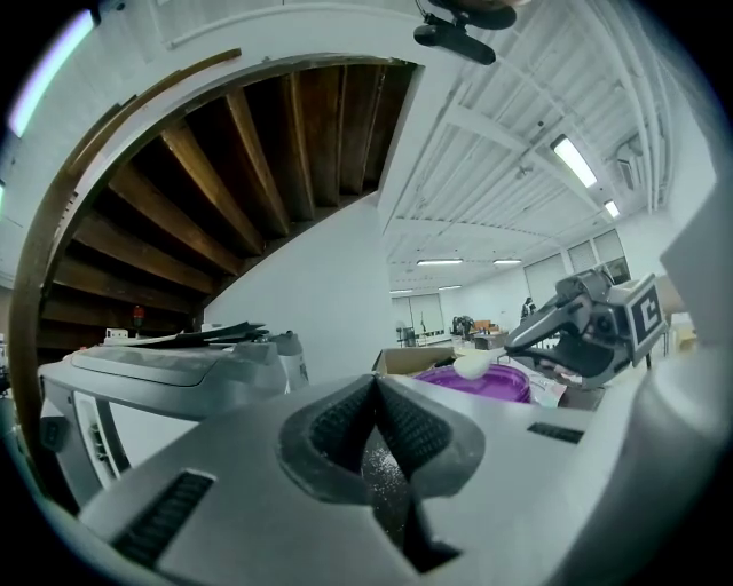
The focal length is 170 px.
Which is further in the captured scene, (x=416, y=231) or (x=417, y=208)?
(x=416, y=231)

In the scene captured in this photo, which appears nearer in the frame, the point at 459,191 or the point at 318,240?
the point at 318,240

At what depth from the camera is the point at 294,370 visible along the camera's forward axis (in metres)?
0.877

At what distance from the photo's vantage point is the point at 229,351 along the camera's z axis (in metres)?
0.306

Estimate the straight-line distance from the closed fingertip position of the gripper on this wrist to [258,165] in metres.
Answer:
1.114

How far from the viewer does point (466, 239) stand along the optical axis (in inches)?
123.06

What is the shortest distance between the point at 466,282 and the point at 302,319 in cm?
476.8

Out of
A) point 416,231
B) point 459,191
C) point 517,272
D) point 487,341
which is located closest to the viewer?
point 459,191

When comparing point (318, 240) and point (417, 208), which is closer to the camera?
point (318, 240)

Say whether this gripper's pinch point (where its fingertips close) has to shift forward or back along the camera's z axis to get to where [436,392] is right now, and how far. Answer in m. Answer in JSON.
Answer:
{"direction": "back", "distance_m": 0.031}

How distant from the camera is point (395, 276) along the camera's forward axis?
4.214 m

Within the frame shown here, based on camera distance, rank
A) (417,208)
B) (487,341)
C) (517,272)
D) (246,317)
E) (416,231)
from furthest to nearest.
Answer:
(517,272)
(487,341)
(416,231)
(417,208)
(246,317)

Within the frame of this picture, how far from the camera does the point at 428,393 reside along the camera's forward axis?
0.260 ft

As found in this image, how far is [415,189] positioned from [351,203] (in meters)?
0.857

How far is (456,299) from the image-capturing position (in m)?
5.131

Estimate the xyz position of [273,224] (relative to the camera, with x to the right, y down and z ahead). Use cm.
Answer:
(-76.4, -51.7, 120.9)

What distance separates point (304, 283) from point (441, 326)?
4601 mm

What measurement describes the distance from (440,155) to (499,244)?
3002 millimetres

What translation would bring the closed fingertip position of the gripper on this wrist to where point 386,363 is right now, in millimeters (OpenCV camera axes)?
(91, 394, 897)

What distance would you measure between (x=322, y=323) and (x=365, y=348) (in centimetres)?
47.5

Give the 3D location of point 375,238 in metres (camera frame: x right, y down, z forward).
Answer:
(0.049, -0.536, 1.739)

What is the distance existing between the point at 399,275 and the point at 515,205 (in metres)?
2.814

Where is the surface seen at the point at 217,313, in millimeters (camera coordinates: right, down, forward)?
(-1352, 200, 1226)

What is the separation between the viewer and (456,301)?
16.785ft

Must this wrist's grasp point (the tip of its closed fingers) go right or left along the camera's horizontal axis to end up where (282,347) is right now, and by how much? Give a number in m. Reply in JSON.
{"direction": "left", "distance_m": 0.482}

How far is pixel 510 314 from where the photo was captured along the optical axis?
3950mm

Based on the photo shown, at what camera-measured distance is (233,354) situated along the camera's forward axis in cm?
28.8
